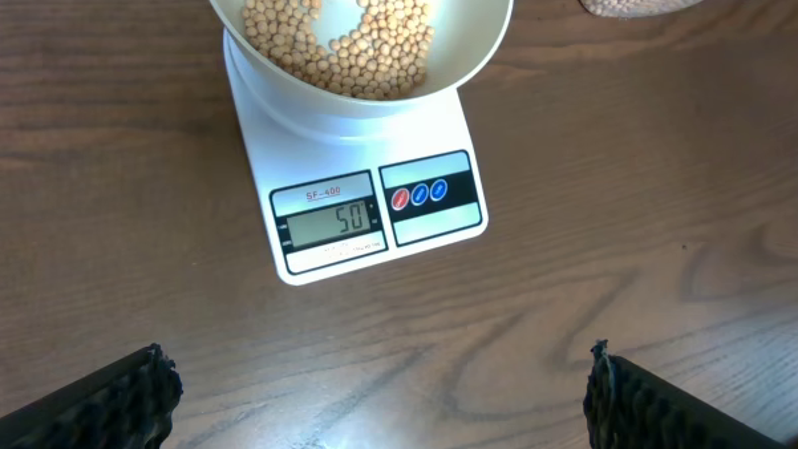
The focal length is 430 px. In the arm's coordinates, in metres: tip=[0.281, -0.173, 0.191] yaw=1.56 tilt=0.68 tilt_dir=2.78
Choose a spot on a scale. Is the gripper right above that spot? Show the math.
Scale: pixel (372, 198)
Spot straight below the gripper: (303, 327)
Offset right in the picture ≈ 0.039 m
Offset up in the picture ≈ 0.085 m
Picture right, in the arm's axes = (cos(yaw), sin(yaw)) = (cos(1.56), sin(1.56)) = (0.011, 1.000)
Picture up, in the arm's axes = (-sin(yaw), cos(yaw)) = (-1.000, 0.011)
Move = offset right · picture right + offset up · picture up = 0.039 · (0.011, 1.000) + 0.085 · (-1.000, 0.011) = (-0.085, 0.040) m
Goal = tip + move = (0.281, -0.173) + (-0.085, 0.040) = (0.196, -0.133) m
Length of the move = √((-0.085)² + 0.040²) = 0.094 m
Lined up (within 0.02 m)? 0.094 ≥ 0.02, so no
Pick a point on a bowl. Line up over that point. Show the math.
Bowl: pixel (472, 11)
Spot straight below the gripper: (303, 327)
Offset right in the picture ≈ 0.082 m
Offset up in the picture ≈ 0.188 m
Picture right, in the arm's axes = (cos(yaw), sin(yaw)) = (cos(1.56), sin(1.56)) = (0.011, 1.000)
Picture up, in the arm's axes = (-sin(yaw), cos(yaw)) = (-1.000, 0.011)
Move = offset right · picture right + offset up · picture up = 0.082 · (0.011, 1.000) + 0.188 · (-1.000, 0.011) = (-0.187, 0.084) m
Goal = tip + move = (0.281, -0.173) + (-0.187, 0.084) = (0.094, -0.089) m
Length of the move = √((-0.187)² + 0.084²) = 0.205 m
Lined up already (within 0.02 m)? 0.205 ≥ 0.02, so no
